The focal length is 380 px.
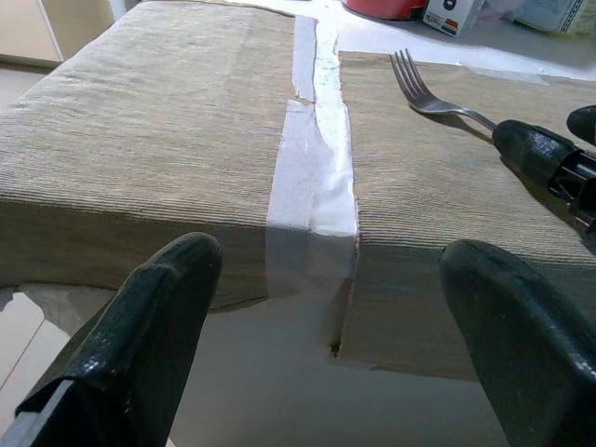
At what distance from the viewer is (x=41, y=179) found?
19.2cm

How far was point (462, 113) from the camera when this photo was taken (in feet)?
0.908

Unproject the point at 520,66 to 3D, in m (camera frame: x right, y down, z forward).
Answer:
(0.217, -0.156, 0.364)

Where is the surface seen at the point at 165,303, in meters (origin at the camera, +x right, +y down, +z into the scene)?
(-0.025, 0.015, 0.069)

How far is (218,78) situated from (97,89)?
0.085 meters

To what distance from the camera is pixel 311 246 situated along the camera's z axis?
0.634ft

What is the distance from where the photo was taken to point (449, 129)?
0.263 m

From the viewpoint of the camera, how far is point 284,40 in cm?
35.3

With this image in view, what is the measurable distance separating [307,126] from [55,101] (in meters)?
0.168

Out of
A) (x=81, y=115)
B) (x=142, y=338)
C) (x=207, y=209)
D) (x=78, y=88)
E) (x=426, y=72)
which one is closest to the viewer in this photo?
(x=142, y=338)

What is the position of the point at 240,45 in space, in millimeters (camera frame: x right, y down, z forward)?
(-54, -162, 337)

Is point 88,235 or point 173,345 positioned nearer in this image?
point 173,345

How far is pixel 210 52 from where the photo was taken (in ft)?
1.050

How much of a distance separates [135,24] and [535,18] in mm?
440

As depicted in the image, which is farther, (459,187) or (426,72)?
(426,72)

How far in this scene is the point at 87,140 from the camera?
0.219 meters

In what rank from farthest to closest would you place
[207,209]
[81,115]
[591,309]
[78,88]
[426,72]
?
[426,72] → [78,88] → [81,115] → [591,309] → [207,209]

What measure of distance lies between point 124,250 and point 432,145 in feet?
0.654

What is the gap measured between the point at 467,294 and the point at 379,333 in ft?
0.553

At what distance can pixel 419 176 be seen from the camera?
8.74 inches

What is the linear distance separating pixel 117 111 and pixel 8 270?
0.384ft

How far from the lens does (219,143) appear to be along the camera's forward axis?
0.227 m

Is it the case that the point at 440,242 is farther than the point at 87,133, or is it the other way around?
the point at 87,133
